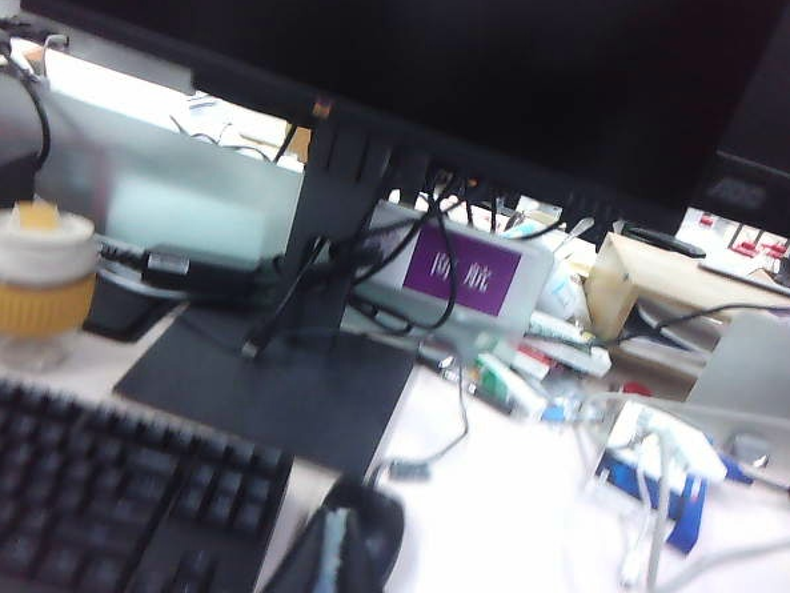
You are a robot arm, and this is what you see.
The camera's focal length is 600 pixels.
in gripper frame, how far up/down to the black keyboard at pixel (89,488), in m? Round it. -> Down 0.22 m
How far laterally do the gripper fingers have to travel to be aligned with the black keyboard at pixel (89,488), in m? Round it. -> Left 0.18 m
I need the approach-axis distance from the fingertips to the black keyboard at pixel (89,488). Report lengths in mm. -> 201 mm
